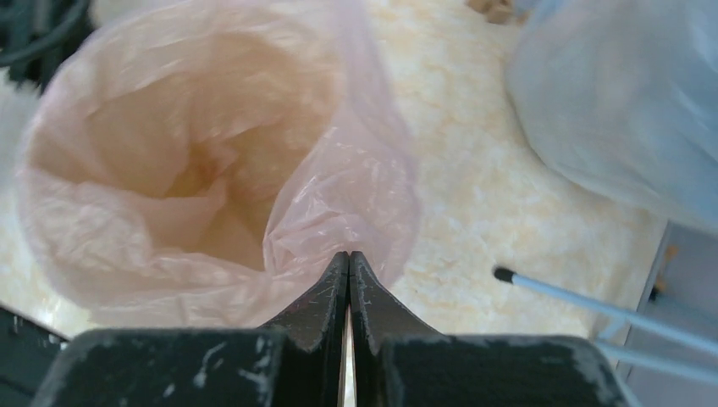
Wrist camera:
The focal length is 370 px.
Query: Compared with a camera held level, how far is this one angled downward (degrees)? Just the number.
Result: 78
